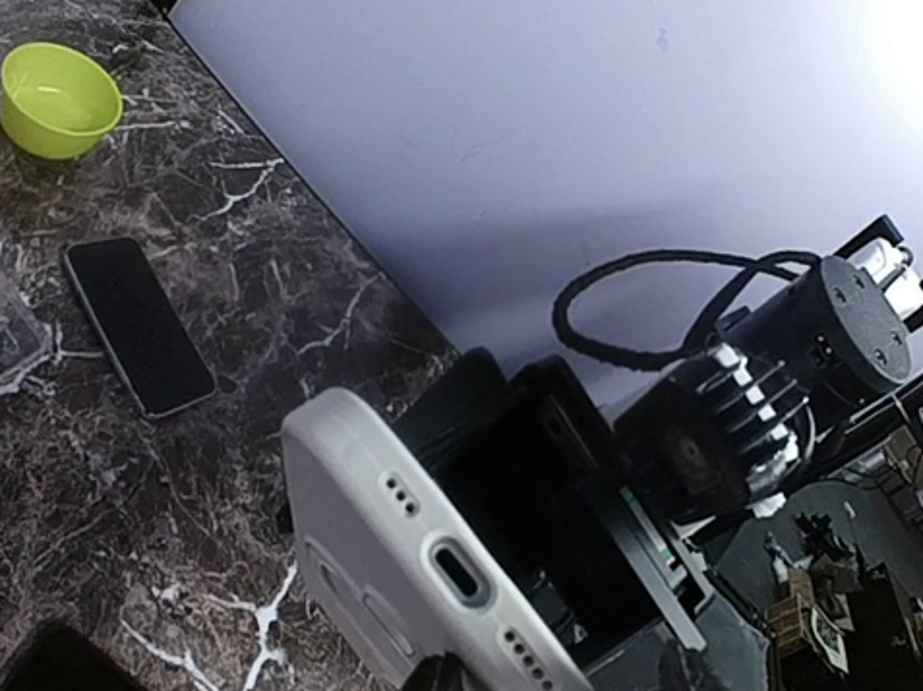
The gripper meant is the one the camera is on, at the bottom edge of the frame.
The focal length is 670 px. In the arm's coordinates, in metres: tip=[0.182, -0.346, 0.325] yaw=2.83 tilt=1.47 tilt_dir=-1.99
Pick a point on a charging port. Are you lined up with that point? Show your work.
Charging port: at (457, 573)
Where the gripper would land if it went straight down: (563, 681)
Error right in the image ≈ -0.022 m
Error up in the image ≈ 0.010 m
Image right, in the arm's axes = (cos(yaw), sin(yaw)) = (cos(2.83), sin(2.83)) = (-0.952, 0.307)
Image up, in the arm's axes = (-sin(yaw), cos(yaw)) = (-0.307, -0.952)
Move = error right × image right + error up × image up = -0.022 × (-0.952, 0.307) + 0.010 × (-0.307, -0.952) = (0.018, -0.016) m
Goal = tip + move = (0.182, -0.346) + (0.018, -0.016) = (0.200, -0.362) m
Distance to move = √(0.018² + (-0.016)²) = 0.024 m
Lined up (within 0.02 m)? 0.024 ≥ 0.02, so no
